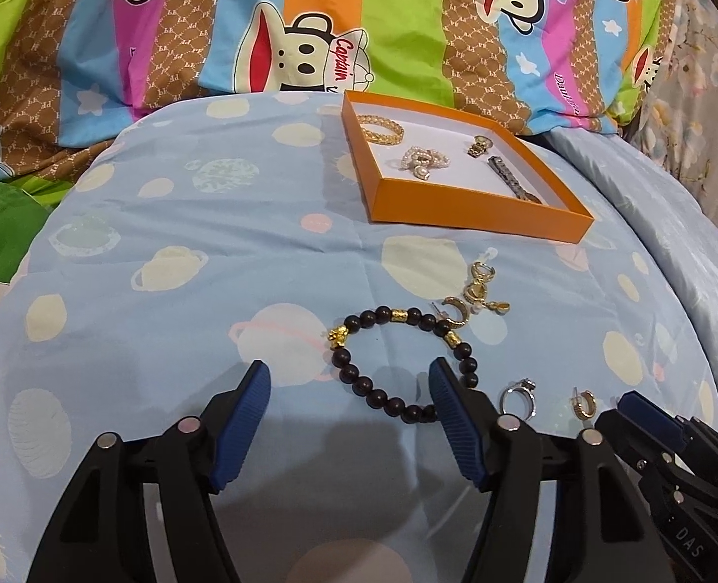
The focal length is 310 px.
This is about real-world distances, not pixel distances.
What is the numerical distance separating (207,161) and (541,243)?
283mm

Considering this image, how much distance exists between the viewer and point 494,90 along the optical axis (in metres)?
0.41

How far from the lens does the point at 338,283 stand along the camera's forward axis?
15.9 centimetres

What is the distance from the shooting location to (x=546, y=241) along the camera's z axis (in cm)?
22.2

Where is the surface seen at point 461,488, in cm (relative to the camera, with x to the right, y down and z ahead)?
(4.3, 8.2, 10.4)

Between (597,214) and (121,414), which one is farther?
(597,214)

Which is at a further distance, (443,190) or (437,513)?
(443,190)

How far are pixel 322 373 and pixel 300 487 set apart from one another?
50 millimetres

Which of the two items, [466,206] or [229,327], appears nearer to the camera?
[229,327]

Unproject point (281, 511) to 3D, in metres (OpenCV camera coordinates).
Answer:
(-0.028, 0.082, 0.089)

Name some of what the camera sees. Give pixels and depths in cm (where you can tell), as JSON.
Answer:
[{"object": "black bead bracelet", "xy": [398, 358]}, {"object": "watch", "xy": [512, 178], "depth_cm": 27.3}, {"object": "pearl bracelet", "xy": [420, 161]}, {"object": "gold bangle", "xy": [380, 129]}, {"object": "bright striped cartoon-print quilt", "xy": [298, 34], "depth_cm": 32.9}, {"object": "silver ring", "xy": [517, 398]}]

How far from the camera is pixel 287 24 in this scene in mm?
312

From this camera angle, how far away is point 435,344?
146mm

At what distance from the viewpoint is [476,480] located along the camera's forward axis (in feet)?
0.22

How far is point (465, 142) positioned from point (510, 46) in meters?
0.37

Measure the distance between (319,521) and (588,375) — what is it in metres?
0.17

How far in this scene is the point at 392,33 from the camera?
14.27 inches

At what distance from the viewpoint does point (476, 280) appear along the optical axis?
17.5 centimetres
